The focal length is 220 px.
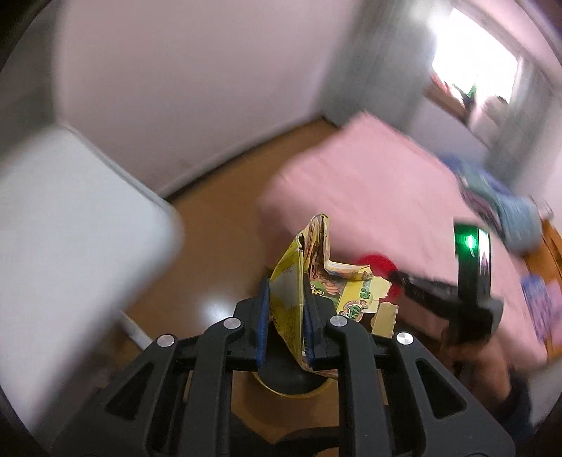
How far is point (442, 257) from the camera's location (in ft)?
2.13

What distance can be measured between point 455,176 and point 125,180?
7.710 ft

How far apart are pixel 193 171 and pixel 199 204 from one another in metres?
0.19

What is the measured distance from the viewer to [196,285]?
0.78 meters

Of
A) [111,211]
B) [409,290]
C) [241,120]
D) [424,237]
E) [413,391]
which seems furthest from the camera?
[241,120]

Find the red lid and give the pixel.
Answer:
(378, 265)

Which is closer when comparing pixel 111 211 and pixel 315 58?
pixel 111 211

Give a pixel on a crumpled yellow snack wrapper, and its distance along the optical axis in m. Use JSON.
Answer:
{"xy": [316, 278], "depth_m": 0.157}

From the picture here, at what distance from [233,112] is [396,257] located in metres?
1.06

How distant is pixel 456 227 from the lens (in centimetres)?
17.4

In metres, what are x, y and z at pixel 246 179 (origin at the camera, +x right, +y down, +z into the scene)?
(-0.230, -0.296, 1.311)

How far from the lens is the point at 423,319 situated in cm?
60.4

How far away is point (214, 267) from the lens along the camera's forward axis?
858 millimetres

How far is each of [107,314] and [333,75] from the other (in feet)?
8.54

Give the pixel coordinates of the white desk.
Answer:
(63, 225)

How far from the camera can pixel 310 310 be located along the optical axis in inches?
3.43

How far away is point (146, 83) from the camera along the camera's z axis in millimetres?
501

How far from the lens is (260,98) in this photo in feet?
3.88

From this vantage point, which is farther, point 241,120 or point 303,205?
point 241,120

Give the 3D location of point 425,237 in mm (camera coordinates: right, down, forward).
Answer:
(546, 42, 695)
